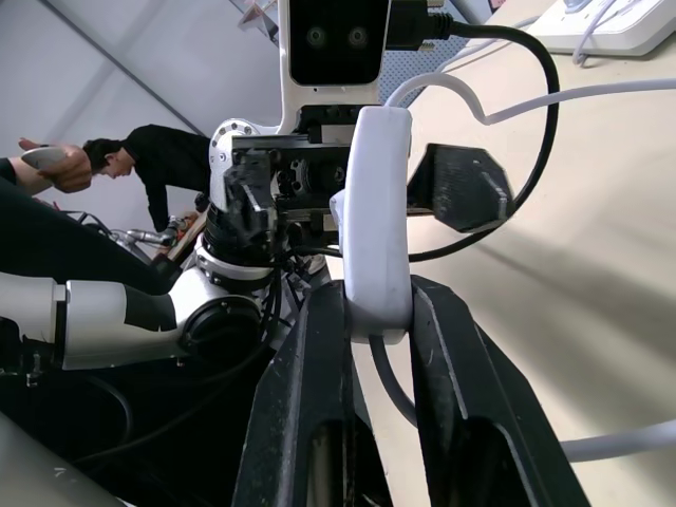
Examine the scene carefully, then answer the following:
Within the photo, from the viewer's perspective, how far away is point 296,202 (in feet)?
0.619

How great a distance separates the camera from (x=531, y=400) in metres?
0.062

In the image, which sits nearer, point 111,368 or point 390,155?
point 390,155

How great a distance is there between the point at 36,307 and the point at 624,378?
361mm

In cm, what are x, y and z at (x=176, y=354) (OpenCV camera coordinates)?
(-13.3, 8.6, 35.4)

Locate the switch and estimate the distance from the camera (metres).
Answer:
[378, 211], 0.092 metres

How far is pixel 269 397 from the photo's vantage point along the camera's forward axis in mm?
64

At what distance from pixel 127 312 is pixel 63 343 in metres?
0.048

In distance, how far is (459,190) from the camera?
0.458ft

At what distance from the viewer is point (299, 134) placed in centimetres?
19.1

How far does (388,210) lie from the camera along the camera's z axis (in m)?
0.092

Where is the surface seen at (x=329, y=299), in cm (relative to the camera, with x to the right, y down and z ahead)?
(-0.1, 0.9, 8.1)

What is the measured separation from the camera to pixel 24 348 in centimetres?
29.0

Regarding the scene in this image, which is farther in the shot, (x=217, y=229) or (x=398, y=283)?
(x=217, y=229)

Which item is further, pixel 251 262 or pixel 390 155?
pixel 251 262

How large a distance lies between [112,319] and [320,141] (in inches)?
9.27

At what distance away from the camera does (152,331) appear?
1.111ft
